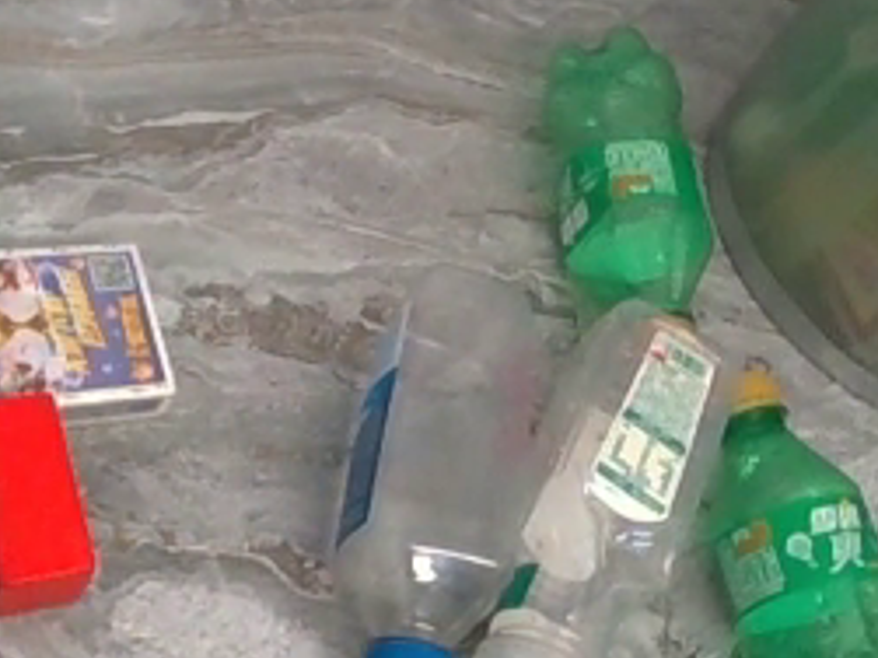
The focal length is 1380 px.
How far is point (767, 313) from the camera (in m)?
0.628
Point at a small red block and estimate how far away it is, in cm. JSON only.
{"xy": [12, 442], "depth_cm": 41.2}
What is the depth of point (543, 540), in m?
0.458
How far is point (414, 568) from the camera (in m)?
0.428
